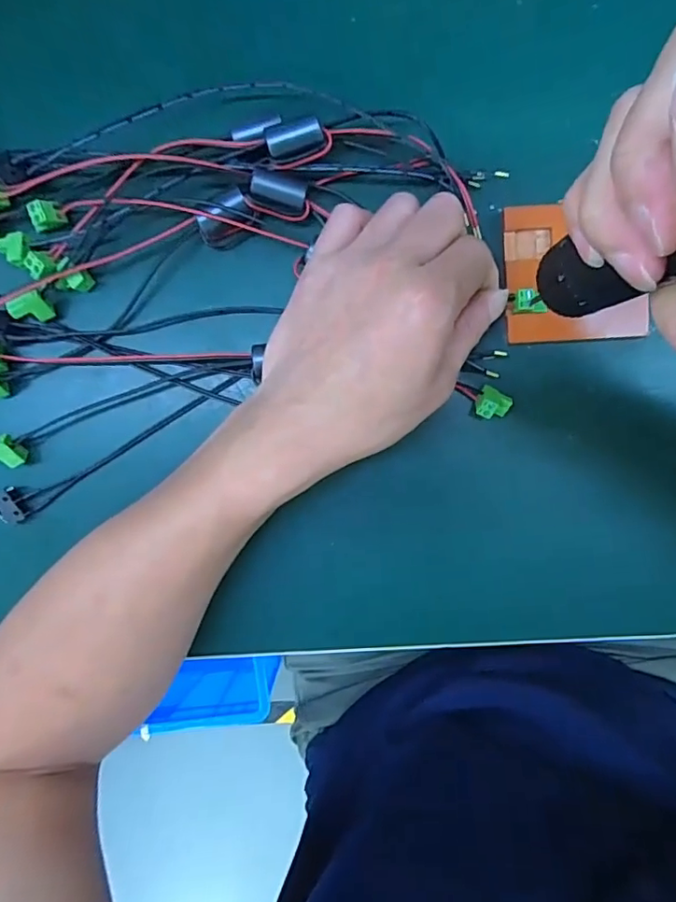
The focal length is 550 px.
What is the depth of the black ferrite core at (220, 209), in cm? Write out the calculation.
Endpoints: (199, 235), (250, 207)
Physical size ~ 3.1 cm
Size in the image = sqrt((250 - 199)**2 + (235 - 207)**2) = 58 px
Distance from the camera = focal length * physical size / size in the image = 550 * 3.1 / 58 = 29.4 cm
